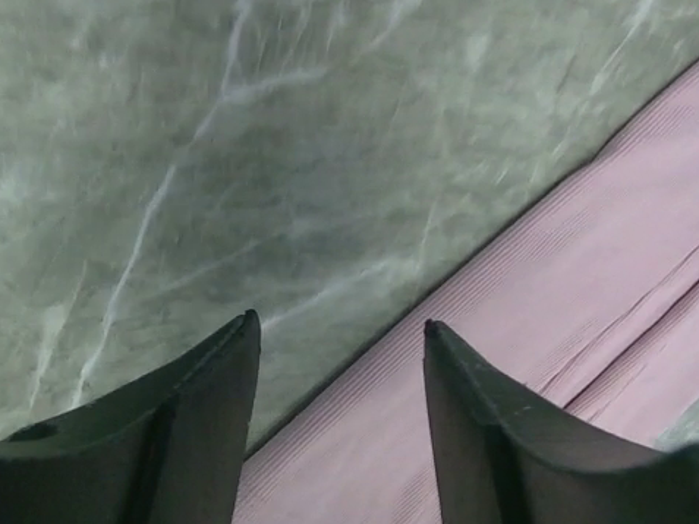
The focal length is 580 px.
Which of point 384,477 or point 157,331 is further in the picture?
point 384,477

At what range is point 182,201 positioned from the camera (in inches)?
6.15

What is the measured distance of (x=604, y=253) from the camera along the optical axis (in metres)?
0.239

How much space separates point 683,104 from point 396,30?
5.15 inches

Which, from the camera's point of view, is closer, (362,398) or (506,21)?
(506,21)

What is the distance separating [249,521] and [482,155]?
166mm

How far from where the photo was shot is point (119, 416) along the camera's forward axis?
82 mm

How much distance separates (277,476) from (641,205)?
0.602 ft

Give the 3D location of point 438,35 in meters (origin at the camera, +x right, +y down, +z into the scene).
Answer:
(0.026, -0.065, 0.164)

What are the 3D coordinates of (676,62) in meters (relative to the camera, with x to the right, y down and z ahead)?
(0.120, -0.073, 0.206)

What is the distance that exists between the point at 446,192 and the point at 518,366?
101mm

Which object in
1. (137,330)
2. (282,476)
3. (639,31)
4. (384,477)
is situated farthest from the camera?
(384,477)

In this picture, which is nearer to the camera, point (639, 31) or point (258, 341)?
point (258, 341)

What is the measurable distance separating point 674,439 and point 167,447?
0.368m

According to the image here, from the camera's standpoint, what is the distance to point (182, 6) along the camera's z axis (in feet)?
0.441

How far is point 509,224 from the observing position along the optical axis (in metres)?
0.210

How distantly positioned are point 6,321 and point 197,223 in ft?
0.182

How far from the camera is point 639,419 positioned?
0.320 m

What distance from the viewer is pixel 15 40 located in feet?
0.409

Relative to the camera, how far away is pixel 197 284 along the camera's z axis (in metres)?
0.170

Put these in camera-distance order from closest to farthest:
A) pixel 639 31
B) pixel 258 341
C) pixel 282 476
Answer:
1. pixel 258 341
2. pixel 639 31
3. pixel 282 476

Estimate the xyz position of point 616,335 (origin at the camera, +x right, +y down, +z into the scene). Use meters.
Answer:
(0.128, 0.036, 0.271)

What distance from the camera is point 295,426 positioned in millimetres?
213
